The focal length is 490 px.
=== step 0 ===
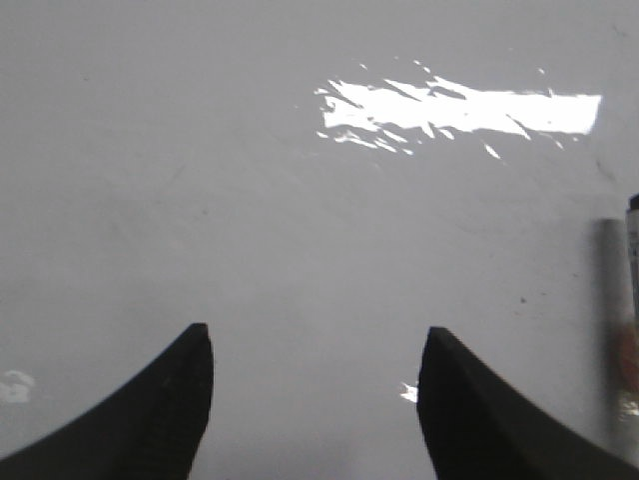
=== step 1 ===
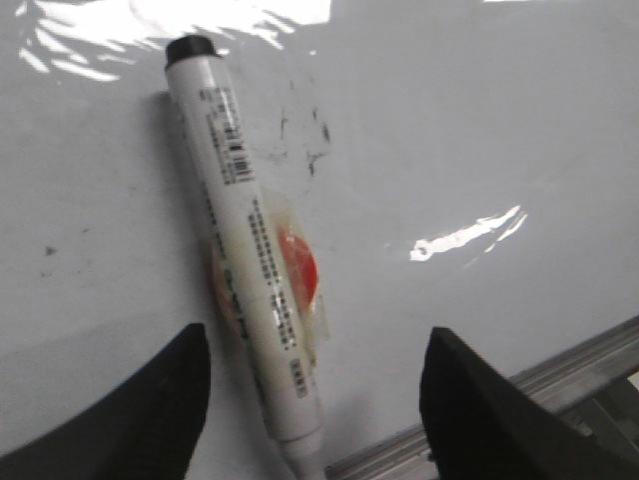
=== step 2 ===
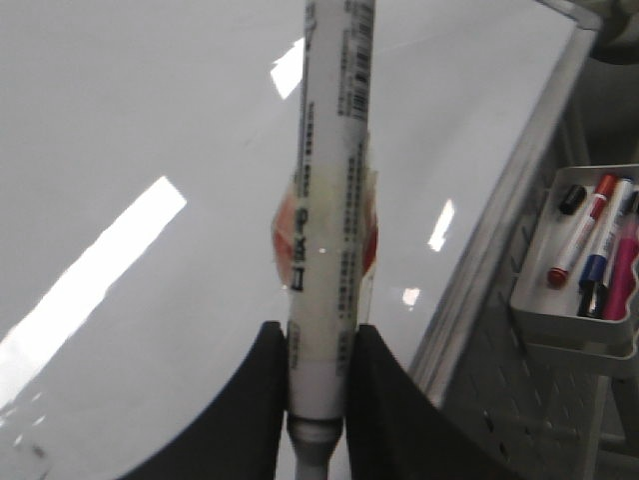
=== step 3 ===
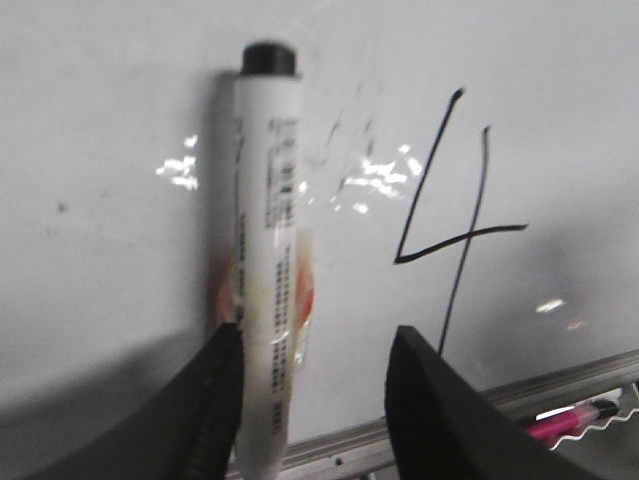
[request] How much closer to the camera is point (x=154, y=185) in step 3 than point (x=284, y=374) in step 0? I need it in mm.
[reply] 72mm
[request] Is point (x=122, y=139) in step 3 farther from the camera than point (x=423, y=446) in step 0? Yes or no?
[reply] No
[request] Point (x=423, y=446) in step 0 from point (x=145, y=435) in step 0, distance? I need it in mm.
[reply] 157mm
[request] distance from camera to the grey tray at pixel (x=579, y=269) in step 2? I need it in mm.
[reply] 431mm
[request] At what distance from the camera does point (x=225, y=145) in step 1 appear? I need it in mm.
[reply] 127mm
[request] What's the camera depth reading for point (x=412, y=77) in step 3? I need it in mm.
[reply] 159mm
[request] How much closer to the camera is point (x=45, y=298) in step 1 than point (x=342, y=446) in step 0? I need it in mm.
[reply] 70mm
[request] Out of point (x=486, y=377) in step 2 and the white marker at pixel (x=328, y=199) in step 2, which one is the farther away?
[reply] Point (x=486, y=377) in step 2
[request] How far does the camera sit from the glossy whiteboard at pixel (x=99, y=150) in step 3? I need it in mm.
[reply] 119mm
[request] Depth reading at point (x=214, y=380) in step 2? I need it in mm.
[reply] 196mm
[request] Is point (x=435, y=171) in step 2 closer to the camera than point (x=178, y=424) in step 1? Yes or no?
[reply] No
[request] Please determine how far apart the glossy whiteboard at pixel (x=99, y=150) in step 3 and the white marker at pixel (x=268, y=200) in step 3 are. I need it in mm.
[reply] 42mm
